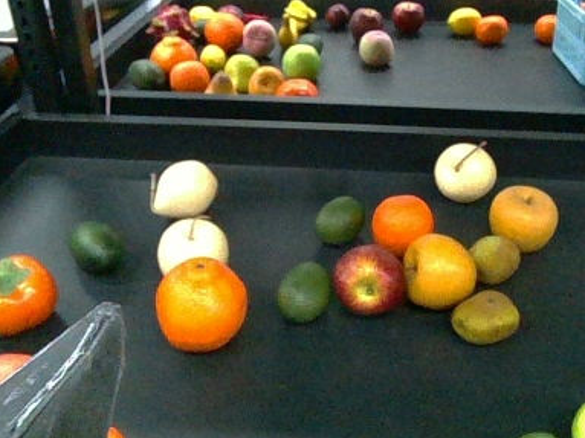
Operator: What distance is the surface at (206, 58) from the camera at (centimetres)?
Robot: 152.2cm.
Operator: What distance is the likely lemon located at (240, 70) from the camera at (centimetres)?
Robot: 144.2cm.
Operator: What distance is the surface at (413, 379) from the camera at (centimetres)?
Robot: 63.3cm.
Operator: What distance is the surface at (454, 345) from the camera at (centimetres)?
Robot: 66.9cm.
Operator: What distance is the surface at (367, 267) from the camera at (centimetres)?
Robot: 69.3cm.
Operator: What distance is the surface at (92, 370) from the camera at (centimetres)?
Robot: 9.0cm.
